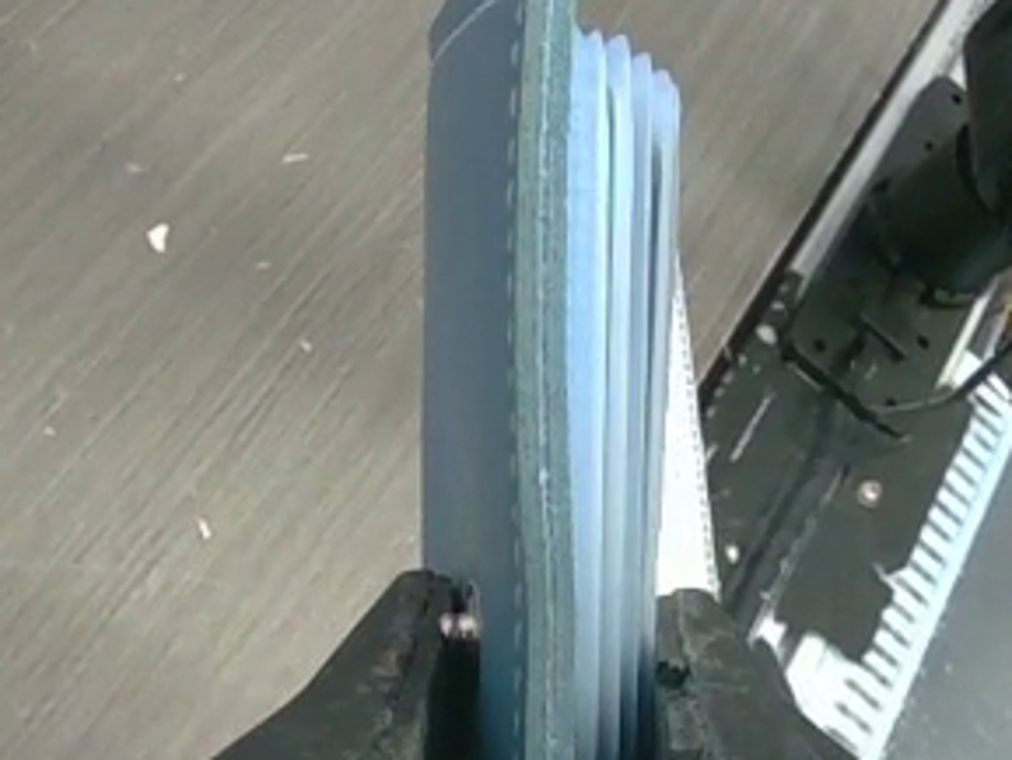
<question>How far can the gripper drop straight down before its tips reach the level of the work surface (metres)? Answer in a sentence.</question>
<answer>To bring its tips level with the work surface, the hand must descend 0.338 metres.</answer>
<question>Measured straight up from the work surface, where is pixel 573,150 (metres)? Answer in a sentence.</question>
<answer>Pixel 573,150 is 0.382 metres above the work surface.</answer>
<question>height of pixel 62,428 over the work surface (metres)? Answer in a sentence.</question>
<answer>Pixel 62,428 is 0.000 metres above the work surface.</answer>
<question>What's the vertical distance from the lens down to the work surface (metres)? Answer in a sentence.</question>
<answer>The lens's height over the work surface is 0.468 metres.</answer>
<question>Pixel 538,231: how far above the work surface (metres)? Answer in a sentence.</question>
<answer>Pixel 538,231 is 0.378 metres above the work surface.</answer>
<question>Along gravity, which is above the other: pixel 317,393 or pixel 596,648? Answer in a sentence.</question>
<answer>Of pixel 317,393 and pixel 596,648, pixel 596,648 is higher.</answer>
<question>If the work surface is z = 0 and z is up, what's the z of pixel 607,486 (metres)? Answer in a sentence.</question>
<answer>Pixel 607,486 is 0.372 metres above the work surface.</answer>
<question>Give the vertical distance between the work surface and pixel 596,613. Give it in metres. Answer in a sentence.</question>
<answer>Pixel 596,613 is 0.368 metres above the work surface.</answer>
